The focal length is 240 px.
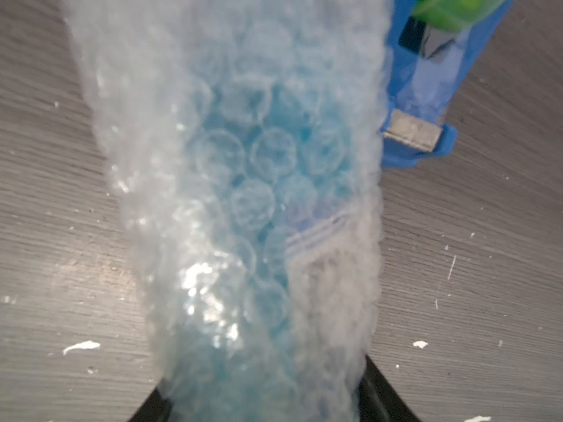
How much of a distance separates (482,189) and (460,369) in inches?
5.11

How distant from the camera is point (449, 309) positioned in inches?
6.63

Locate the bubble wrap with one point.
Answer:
(176, 109)

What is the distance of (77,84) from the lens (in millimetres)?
94

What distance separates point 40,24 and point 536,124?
262 mm

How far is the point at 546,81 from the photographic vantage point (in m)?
0.149

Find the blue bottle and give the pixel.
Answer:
[271,153]

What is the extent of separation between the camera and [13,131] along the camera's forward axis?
0.092 meters

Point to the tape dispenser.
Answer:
(422,109)

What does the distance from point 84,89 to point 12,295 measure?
0.092 metres

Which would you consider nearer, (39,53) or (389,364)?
(39,53)

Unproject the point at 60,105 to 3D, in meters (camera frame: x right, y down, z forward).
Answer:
(-0.090, -0.040, 0.094)

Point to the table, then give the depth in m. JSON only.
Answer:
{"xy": [23, 218], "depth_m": 0.098}

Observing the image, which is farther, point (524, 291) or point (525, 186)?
point (524, 291)

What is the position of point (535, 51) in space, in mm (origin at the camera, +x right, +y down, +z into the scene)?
(149, -88, 143)

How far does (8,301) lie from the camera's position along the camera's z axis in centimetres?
10.4

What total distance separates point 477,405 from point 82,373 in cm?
28.4

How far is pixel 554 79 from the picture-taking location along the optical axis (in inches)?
5.91

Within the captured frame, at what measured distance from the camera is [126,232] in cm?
10.9

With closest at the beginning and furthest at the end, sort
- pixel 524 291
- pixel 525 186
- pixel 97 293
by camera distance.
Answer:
1. pixel 97 293
2. pixel 525 186
3. pixel 524 291

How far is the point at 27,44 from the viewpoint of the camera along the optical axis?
8.8cm
